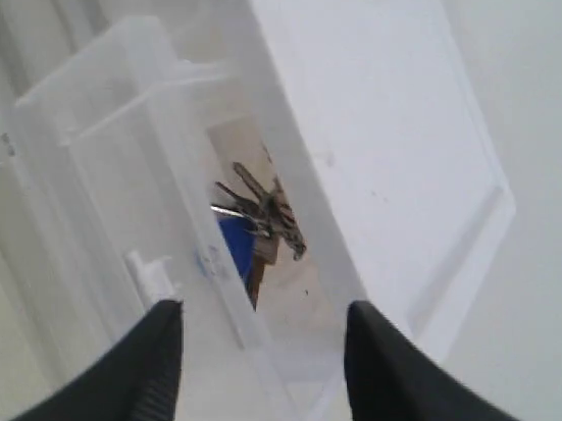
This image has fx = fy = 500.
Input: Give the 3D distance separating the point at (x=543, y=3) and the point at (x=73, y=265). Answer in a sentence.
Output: The real-world distance between the point at (x=543, y=3) and the point at (x=73, y=265) is approximately 38.4 cm.
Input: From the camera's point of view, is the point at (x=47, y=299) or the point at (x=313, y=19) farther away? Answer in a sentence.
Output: Of the point at (x=313, y=19) and the point at (x=47, y=299), the more distant from the viewpoint is the point at (x=47, y=299).
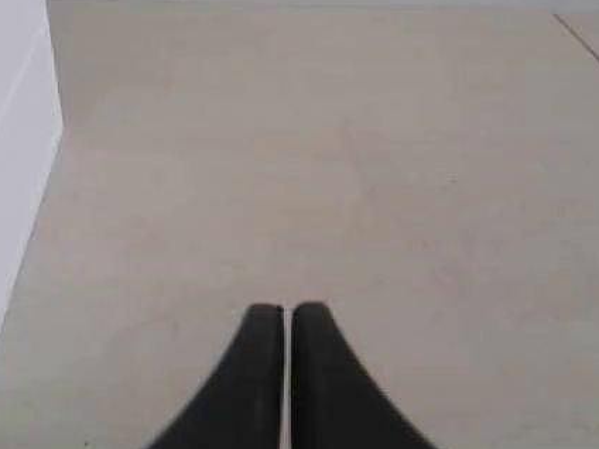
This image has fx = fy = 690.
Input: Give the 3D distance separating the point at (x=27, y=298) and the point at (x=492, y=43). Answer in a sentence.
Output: The real-world distance between the point at (x=27, y=298) and the point at (x=492, y=43) is approximately 45.1 cm.
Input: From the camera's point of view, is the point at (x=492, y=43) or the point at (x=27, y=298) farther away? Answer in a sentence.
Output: Of the point at (x=27, y=298) and the point at (x=492, y=43), the more distant from the viewpoint is the point at (x=492, y=43).
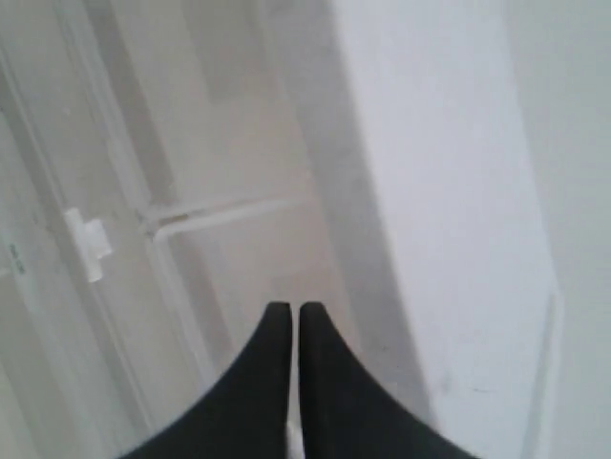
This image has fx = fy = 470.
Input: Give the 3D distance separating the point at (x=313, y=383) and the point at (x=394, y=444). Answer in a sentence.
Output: The real-world distance between the point at (x=313, y=383) and the point at (x=394, y=444) is approximately 2.4 cm.
